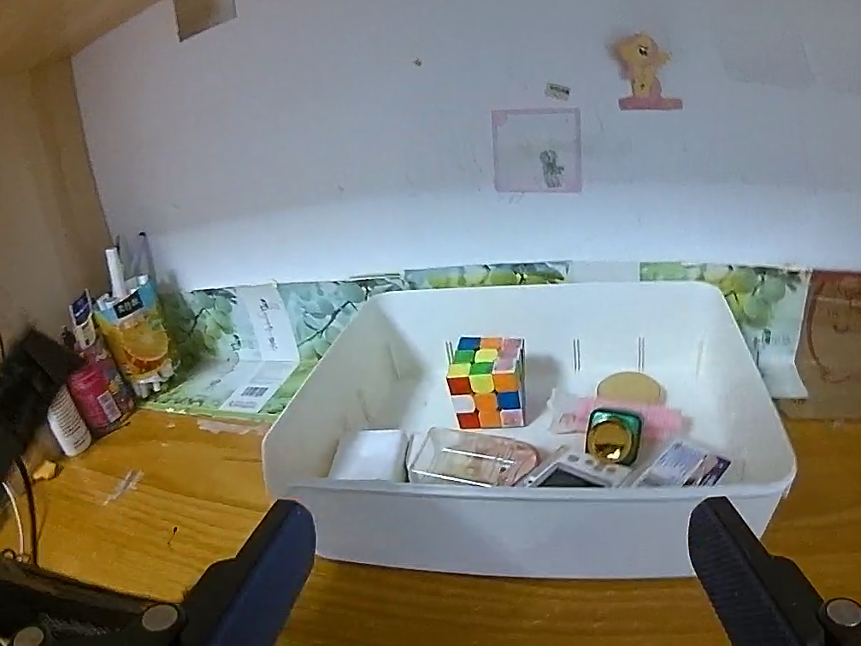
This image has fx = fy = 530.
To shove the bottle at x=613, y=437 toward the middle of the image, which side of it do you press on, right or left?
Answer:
Right
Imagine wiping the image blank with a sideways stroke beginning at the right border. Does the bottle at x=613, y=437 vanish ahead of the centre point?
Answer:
Yes
